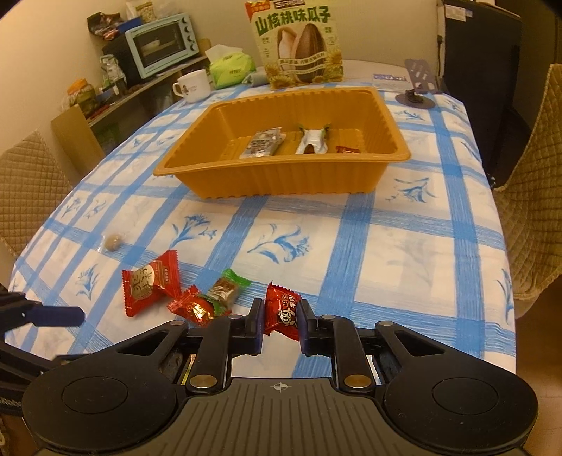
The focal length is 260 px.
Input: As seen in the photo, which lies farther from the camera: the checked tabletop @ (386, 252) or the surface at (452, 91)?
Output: surface at (452, 91)
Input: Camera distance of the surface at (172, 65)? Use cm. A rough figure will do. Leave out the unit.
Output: 116
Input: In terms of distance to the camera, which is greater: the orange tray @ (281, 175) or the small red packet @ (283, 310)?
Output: orange tray
